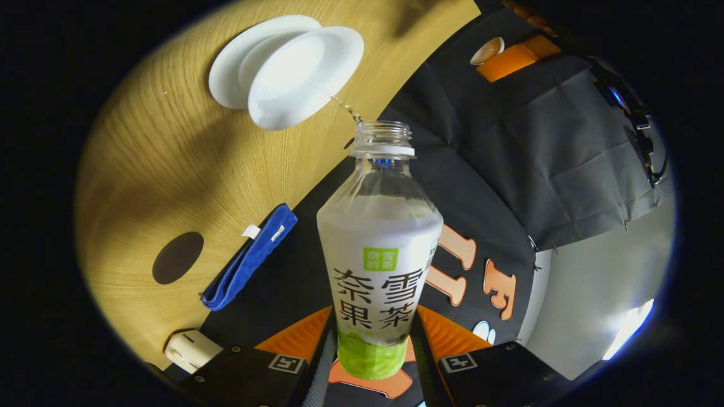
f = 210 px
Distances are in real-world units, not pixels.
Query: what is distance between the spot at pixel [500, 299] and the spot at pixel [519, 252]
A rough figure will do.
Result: Roughly 14 inches
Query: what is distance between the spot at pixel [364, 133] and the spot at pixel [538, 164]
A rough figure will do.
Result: Roughly 45 inches
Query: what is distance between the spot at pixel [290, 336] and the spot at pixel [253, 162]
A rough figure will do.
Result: Roughly 9 inches
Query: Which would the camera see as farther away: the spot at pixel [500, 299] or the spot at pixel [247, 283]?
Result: The spot at pixel [500, 299]
